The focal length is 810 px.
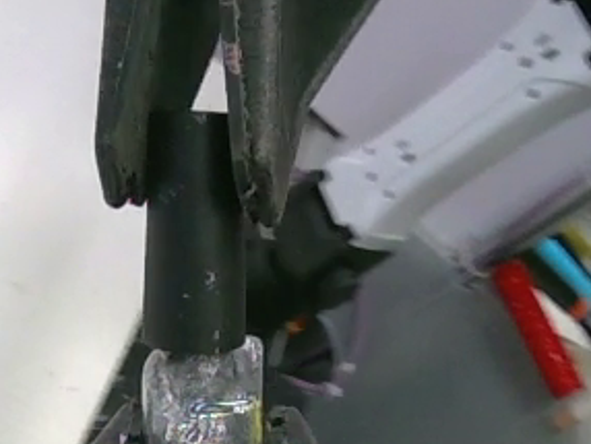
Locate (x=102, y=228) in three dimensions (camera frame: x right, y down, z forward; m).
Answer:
(-0.149, 0.005, 0.620)

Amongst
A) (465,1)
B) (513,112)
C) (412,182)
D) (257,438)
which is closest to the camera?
(257,438)

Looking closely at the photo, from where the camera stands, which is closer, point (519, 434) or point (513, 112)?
point (513, 112)

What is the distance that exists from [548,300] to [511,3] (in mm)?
422

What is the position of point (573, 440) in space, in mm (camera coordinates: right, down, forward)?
(323, 255, 933)

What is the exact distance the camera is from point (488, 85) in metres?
0.510

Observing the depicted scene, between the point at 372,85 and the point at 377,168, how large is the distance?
1.123 ft

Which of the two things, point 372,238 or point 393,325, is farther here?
point 393,325

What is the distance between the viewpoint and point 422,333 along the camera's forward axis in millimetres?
837

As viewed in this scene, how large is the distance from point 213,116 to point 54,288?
0.470 m

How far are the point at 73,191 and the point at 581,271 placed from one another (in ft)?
2.479

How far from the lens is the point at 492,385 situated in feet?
2.883

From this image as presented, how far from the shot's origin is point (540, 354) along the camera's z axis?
95.5 cm

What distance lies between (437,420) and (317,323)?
0.161 metres

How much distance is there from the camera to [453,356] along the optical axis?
855 mm

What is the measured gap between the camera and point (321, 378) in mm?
691

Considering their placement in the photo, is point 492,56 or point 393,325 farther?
point 393,325

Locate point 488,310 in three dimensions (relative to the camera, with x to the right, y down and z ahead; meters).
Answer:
(0.226, 0.106, 0.958)

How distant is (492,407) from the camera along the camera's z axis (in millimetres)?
855

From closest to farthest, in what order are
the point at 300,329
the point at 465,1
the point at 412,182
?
1. the point at 412,182
2. the point at 300,329
3. the point at 465,1

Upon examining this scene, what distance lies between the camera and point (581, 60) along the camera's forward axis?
473mm

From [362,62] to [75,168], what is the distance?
353 millimetres

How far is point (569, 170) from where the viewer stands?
87.4cm
